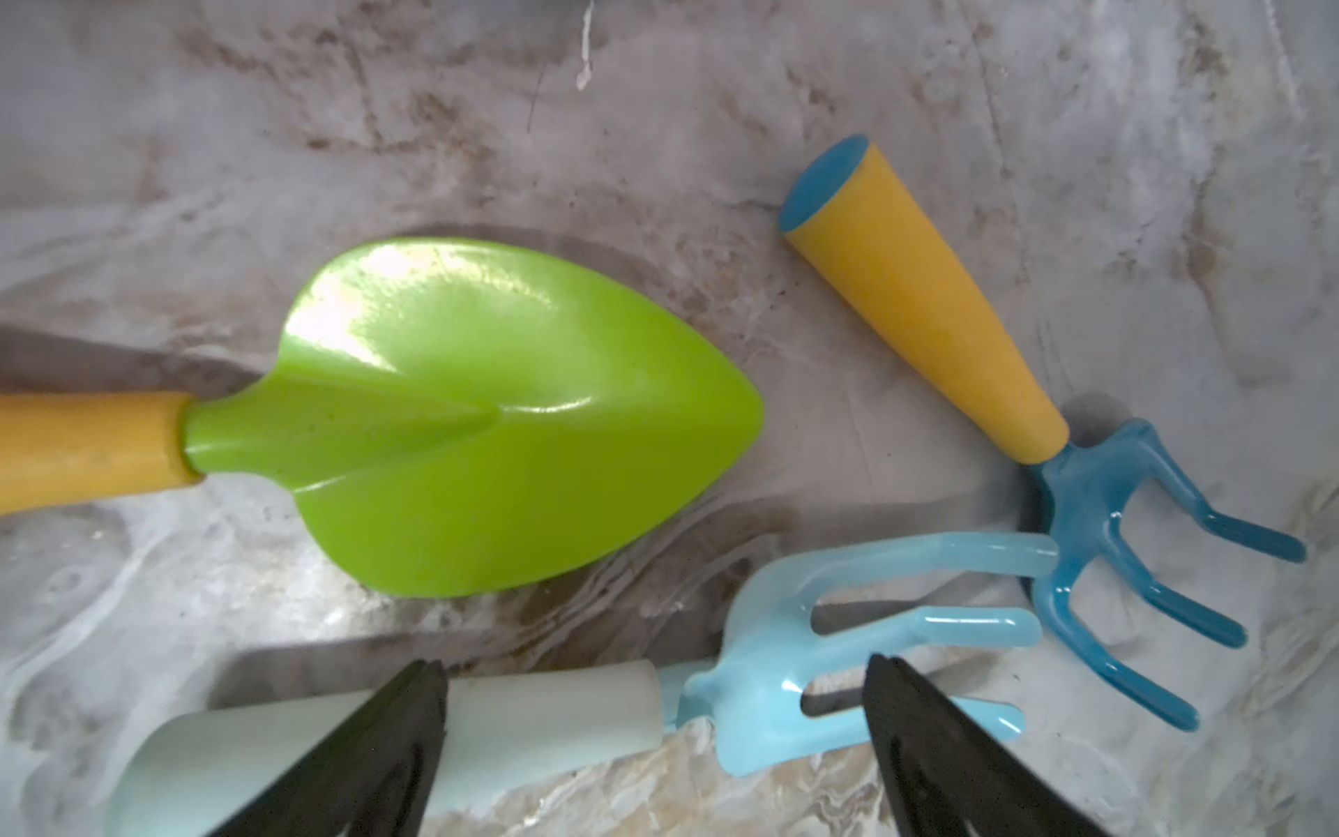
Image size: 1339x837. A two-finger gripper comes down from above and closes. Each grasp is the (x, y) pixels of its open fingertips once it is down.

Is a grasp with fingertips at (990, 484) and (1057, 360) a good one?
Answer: No

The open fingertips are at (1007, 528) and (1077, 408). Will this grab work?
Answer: No

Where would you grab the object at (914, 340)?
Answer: [[840, 402], [944, 197]]

